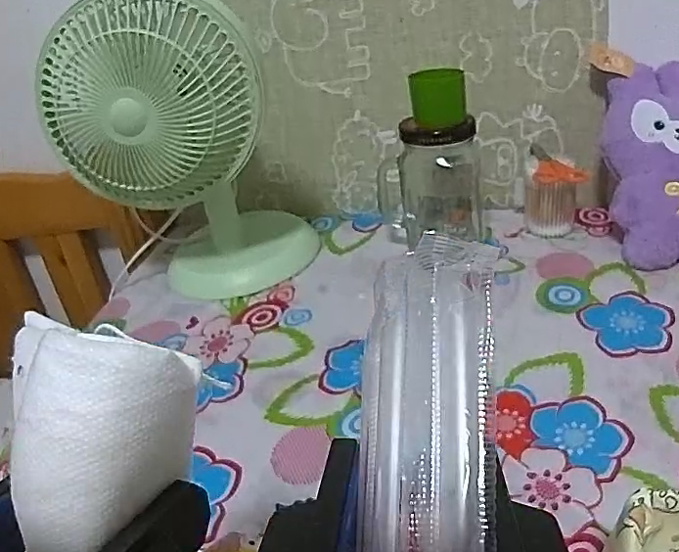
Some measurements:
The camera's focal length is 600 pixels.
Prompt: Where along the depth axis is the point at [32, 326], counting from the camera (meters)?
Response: 0.118

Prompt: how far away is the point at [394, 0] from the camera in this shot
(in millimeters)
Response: 599

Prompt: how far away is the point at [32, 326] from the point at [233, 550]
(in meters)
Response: 0.228

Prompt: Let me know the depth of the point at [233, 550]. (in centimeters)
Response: 29.9

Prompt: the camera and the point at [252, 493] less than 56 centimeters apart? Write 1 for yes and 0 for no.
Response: 1

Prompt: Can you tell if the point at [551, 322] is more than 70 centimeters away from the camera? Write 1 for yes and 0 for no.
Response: 0

